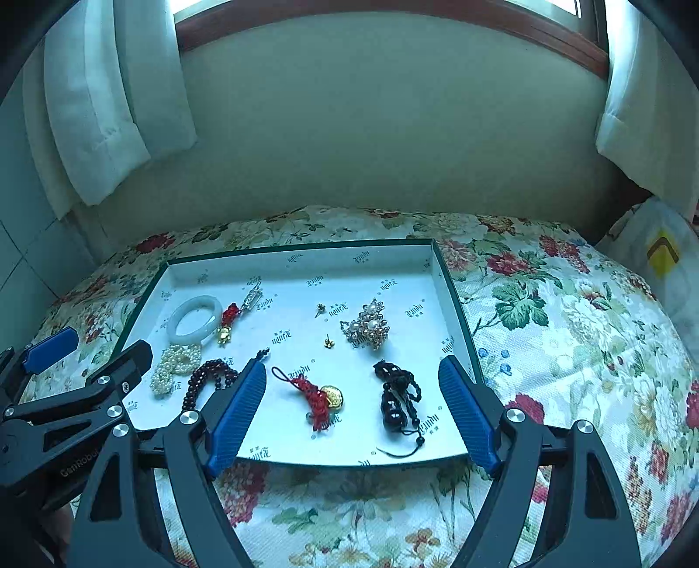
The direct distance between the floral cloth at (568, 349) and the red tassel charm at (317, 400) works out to 9.5 inches.
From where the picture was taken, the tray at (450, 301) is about 8.9 inches away.
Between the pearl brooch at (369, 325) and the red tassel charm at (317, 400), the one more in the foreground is the red tassel charm.
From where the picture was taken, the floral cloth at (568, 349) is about 7.8 inches away.
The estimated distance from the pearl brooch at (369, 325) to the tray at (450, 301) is 3.0 inches.
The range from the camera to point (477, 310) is 9.6 inches.
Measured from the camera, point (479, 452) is 2.8 inches away.
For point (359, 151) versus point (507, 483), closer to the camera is point (507, 483).
